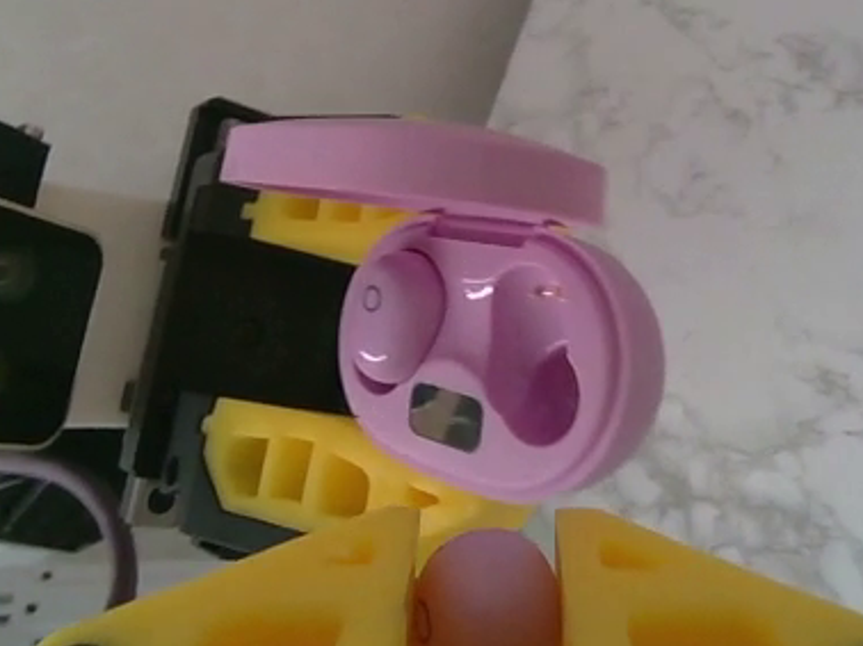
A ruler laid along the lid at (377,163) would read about 0.051m.
